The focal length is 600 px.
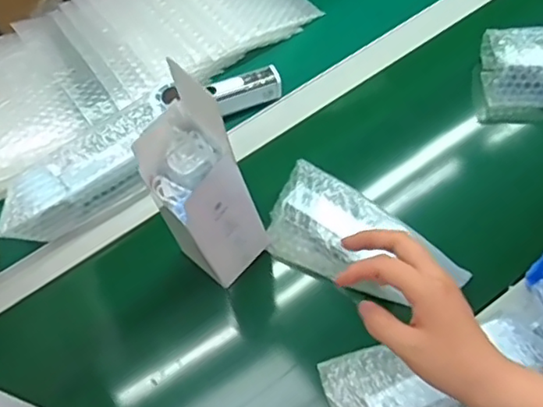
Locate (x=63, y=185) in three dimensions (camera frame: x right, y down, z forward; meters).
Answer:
(-0.224, -0.020, 0.659)

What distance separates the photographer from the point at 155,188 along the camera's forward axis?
55.2 cm

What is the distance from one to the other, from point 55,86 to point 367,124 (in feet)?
2.136

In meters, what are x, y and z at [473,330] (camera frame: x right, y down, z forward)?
(0.130, 0.081, 0.382)

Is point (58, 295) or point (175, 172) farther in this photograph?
point (58, 295)

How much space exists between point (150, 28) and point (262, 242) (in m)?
0.317

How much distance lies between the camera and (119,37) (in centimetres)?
76.6

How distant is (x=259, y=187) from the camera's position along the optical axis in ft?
4.129

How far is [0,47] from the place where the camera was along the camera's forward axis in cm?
78.9

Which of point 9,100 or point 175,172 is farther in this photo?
point 9,100

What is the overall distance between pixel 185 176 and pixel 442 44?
0.852m

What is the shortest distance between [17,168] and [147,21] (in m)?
0.242

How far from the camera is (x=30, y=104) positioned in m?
0.730

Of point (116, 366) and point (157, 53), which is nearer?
point (157, 53)

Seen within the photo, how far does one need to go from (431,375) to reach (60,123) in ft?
1.735

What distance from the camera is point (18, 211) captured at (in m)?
0.629

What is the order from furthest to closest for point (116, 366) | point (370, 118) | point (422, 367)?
point (370, 118) → point (116, 366) → point (422, 367)

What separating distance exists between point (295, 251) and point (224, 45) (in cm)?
27.9

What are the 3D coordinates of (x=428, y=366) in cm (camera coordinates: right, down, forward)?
(9.8, 10.2, 37.4)

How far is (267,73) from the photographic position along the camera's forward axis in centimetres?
72.2

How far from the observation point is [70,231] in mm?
679

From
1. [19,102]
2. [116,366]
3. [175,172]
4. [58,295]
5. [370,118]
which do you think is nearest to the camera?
[175,172]

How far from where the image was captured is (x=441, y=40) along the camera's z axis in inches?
47.63
